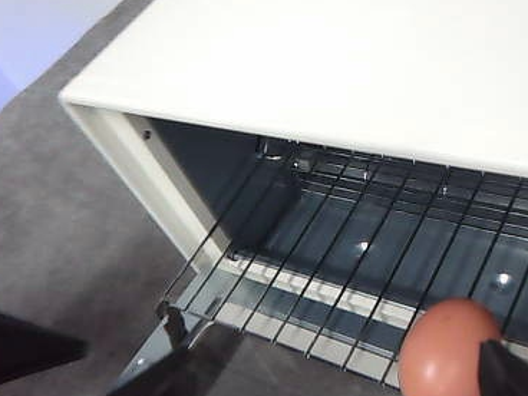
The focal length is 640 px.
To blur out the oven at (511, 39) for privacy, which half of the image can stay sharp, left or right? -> left
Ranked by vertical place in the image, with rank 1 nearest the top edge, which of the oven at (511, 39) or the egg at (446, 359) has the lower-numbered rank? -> the oven
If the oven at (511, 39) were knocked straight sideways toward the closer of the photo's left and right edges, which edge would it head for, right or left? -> right
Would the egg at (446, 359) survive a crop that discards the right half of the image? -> no
